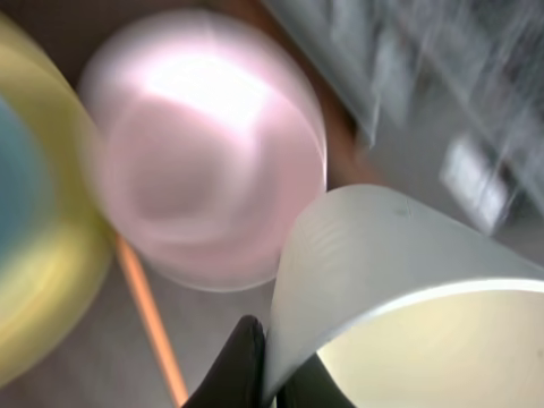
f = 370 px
In this photo, of pixel (39, 102) and pixel (436, 384), the more distant one is pixel (39, 102).
In this photo, of pixel (217, 169) and pixel (23, 232), the more distant one is pixel (217, 169).
In this photo, of pixel (297, 74) and pixel (406, 359), the more distant one is pixel (297, 74).
The camera is separated from pixel (203, 289) by 23 centimeters.
Pixel (23, 232) lies at a distance from pixel (217, 169) of about 11 centimeters.
